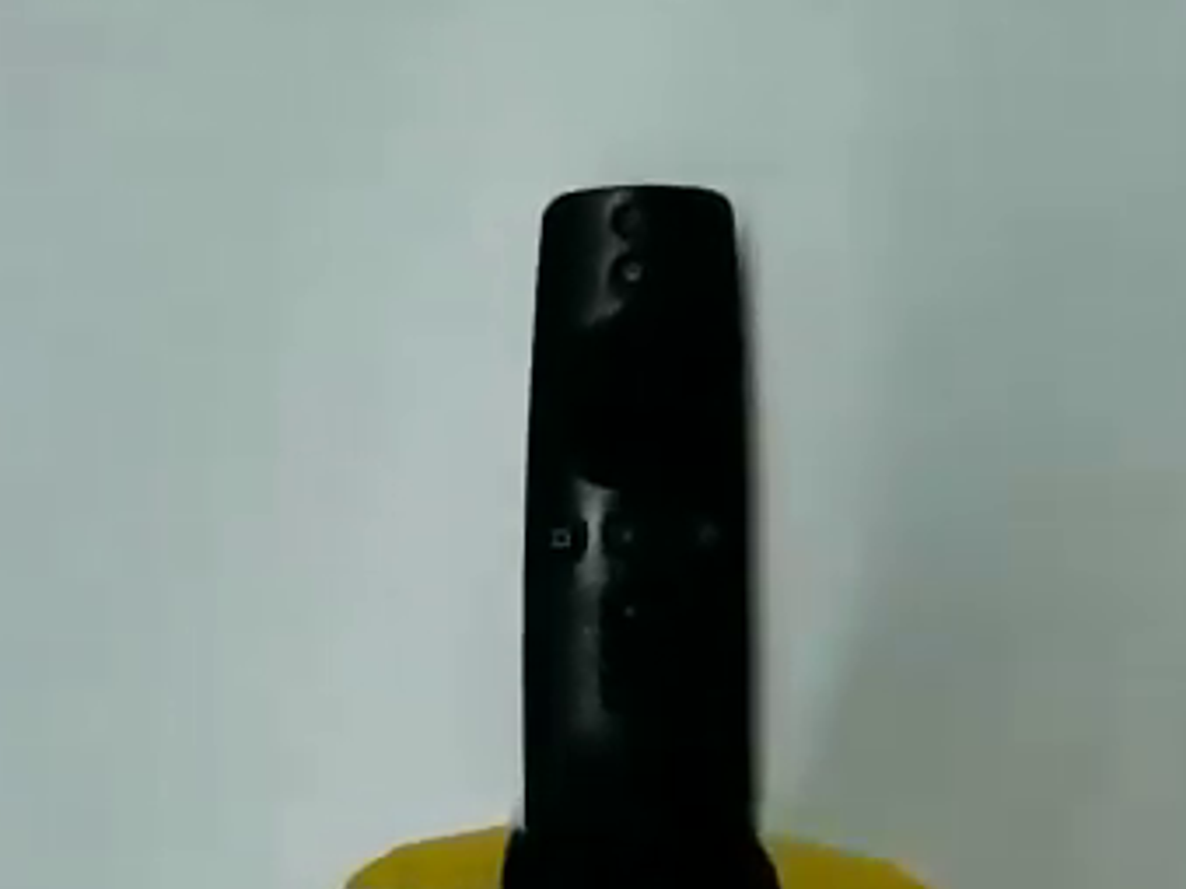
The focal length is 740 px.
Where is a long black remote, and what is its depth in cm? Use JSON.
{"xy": [634, 848], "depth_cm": 10.2}
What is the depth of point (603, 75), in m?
0.158
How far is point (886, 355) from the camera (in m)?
0.140
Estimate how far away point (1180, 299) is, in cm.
14.0
